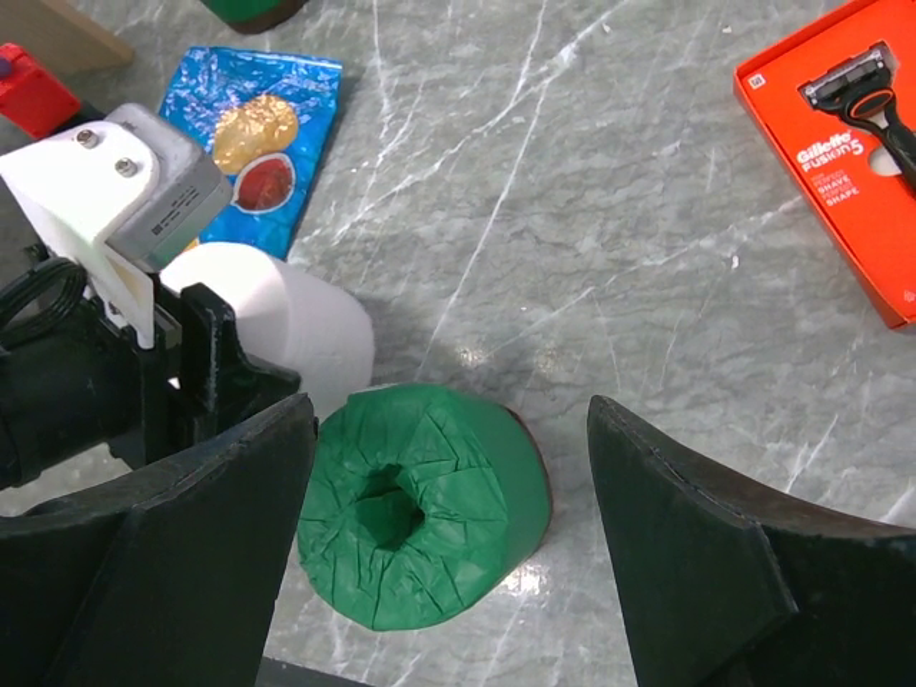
Q: Which way must the camera pan, left or right, for the blue chip bag located at (259,108) to leave the frame without ever passing the middle?
A: right
Q: In top-left-origin pixel coordinates, is the y of the white paper towel roll located at (304,325) minus the y of the green roll located at (427,497) positive or negative?
A: negative
Q: Suppose a sheet of paper hides the photo's left half. Would most of the white paper towel roll located at (304,325) be hidden?
A: yes
